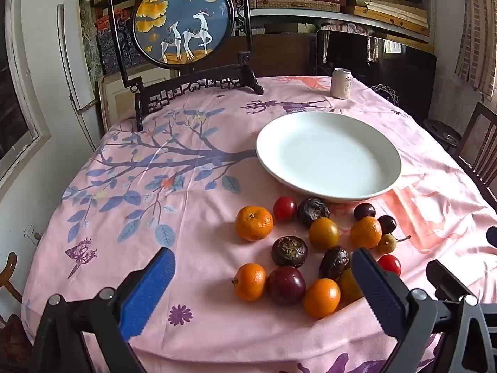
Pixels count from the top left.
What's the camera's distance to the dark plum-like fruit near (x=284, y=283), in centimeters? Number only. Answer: 18.9
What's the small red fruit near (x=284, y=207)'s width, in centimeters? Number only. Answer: 2.9
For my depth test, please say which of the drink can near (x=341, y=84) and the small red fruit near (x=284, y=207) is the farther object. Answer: drink can
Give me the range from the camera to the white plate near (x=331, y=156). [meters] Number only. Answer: 0.372
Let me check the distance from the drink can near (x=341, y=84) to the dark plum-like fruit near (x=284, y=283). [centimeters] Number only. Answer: 59.2
